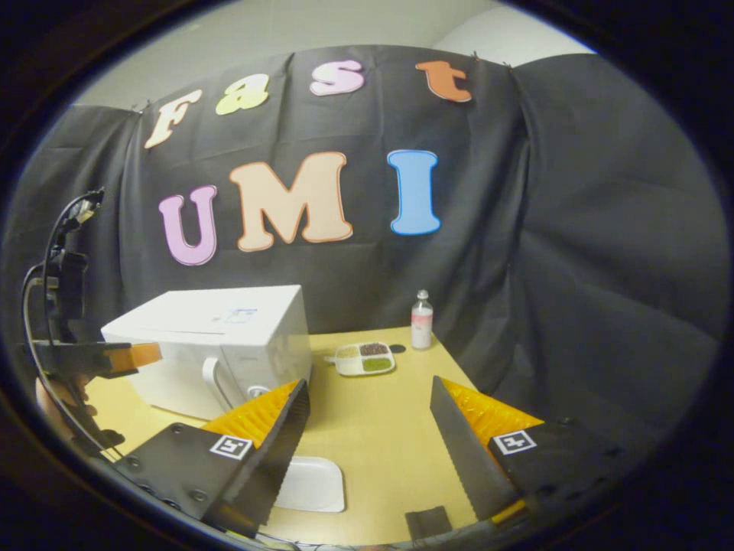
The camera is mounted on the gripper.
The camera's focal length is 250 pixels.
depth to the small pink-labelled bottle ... 627 millimetres
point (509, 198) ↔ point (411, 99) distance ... 506 millimetres
